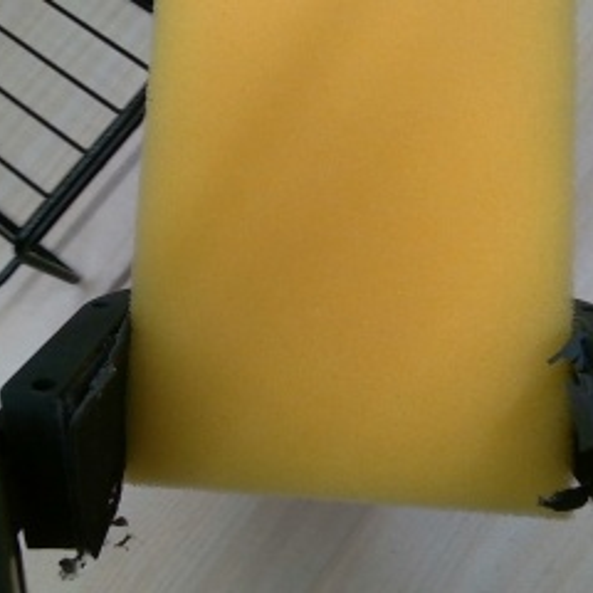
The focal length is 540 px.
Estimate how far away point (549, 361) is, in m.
0.08
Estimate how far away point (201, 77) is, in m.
0.08
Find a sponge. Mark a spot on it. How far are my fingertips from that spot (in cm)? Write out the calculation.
Where the fingertips would meet: pixel (337, 327), depth ≈ 11.2 cm
Sponge: pixel (352, 265), depth ≈ 8.2 cm
Ahead = object depth − fingertip depth = 8.2 − 11.2 = -3.0 cm
Right of the fingertips ≈ -0.1 cm
Down from the fingertips ≈ -1.1 cm
Distance = √(ahead² + right² + down²) = √((-3.0)² + (-0.1)² + (-1.1)²) = 3.2 cm
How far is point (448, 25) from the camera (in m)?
0.08
